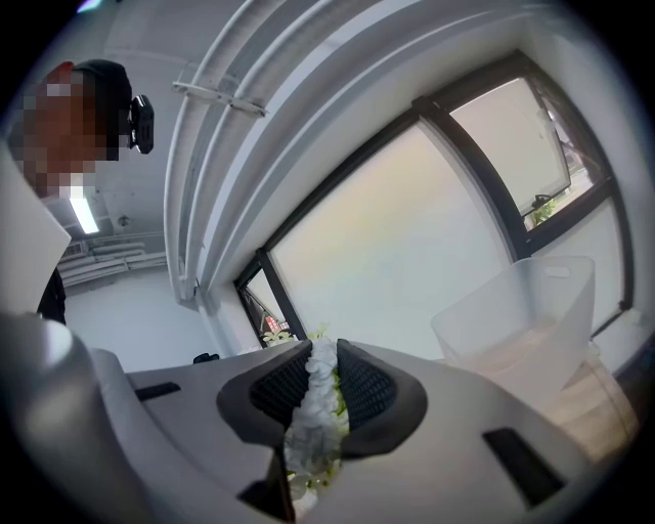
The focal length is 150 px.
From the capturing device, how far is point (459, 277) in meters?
0.656

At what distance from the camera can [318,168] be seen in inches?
31.33

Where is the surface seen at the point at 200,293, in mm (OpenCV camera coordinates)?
(-2033, 486, 2075)

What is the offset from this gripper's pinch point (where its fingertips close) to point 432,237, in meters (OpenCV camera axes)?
(0.559, -0.184, 0.599)

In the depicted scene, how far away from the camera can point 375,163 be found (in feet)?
2.577

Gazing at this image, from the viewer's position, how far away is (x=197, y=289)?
2057 mm

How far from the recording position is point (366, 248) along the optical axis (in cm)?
93.2

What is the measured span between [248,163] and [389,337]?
4.663 feet

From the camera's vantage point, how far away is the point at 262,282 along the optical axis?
68.60 inches

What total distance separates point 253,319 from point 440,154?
249.1cm

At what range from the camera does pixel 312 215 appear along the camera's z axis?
3.644 feet

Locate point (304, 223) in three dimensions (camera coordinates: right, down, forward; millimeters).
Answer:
(-167, -307, 1172)

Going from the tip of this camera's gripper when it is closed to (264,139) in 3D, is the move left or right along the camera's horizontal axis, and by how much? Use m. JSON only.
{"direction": "left", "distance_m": 0.324}

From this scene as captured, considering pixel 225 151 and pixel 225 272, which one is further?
pixel 225 272

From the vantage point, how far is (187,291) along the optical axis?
1861 mm

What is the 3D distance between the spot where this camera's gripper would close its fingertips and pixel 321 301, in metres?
1.155

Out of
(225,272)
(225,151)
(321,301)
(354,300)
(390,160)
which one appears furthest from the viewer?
(225,272)

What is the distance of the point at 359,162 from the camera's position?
0.801 metres

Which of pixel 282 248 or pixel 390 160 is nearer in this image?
pixel 390 160

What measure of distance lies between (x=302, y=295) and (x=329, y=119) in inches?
49.25

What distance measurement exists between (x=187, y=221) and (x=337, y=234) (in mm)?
1953

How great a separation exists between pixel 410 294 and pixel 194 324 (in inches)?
122.14

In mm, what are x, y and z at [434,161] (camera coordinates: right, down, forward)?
(554, -521, 610)

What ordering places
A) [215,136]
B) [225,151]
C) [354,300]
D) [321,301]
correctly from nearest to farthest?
[215,136] → [225,151] → [354,300] → [321,301]

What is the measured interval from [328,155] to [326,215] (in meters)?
0.404

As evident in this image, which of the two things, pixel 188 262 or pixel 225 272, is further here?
pixel 225 272

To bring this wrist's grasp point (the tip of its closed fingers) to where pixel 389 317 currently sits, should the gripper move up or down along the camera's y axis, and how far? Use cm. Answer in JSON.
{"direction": "down", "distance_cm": 29.9}
